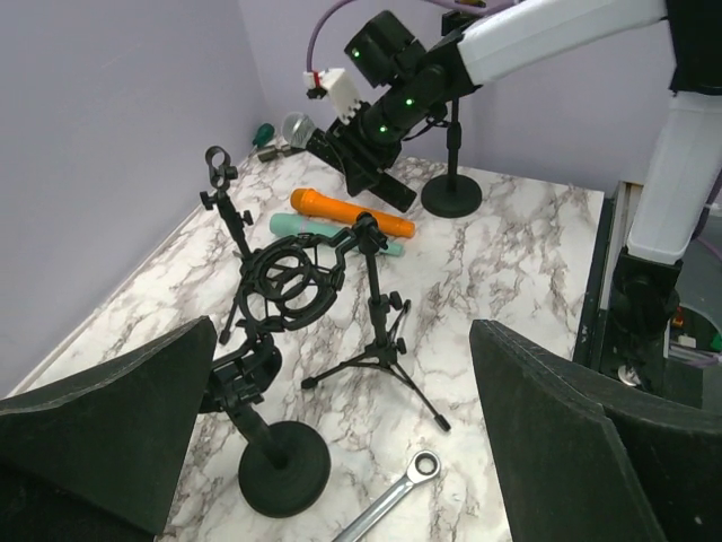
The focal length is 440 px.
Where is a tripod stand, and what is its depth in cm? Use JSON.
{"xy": [387, 347], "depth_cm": 54.2}
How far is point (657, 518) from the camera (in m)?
0.061
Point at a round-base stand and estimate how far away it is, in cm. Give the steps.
Pixel: (276, 491)
Endpoints: (248, 503), (321, 438)
Apparent size = sqrt((321 - 248)^2 + (503 - 438)^2) = 98 px
True size ≈ 10.8 cm
Depth = focal length * true size / apparent size = 440 * 10.8 / 98 = 48.5 cm
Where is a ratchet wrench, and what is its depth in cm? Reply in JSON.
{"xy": [424, 468], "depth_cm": 51.1}
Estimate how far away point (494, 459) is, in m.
0.125
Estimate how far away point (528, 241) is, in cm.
72.5
